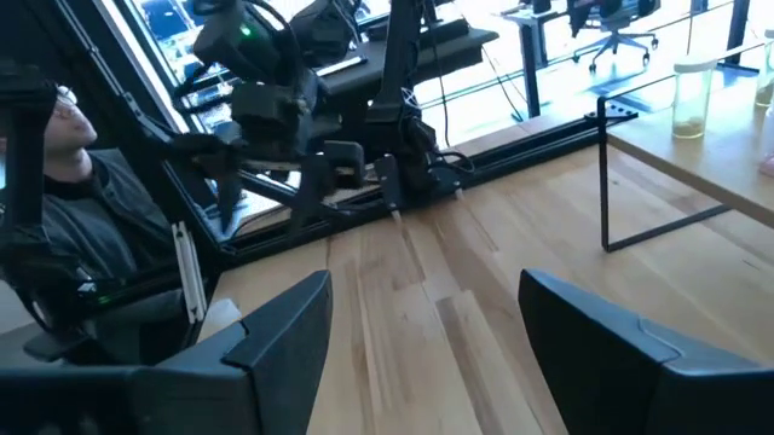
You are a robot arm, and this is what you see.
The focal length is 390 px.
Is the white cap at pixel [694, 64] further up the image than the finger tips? Yes.
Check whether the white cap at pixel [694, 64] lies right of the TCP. yes
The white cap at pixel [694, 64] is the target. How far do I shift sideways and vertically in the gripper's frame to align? The gripper should go 8.4 inches to the right and 2.4 inches up.
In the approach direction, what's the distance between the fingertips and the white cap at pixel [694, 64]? Close to 8.4 inches.
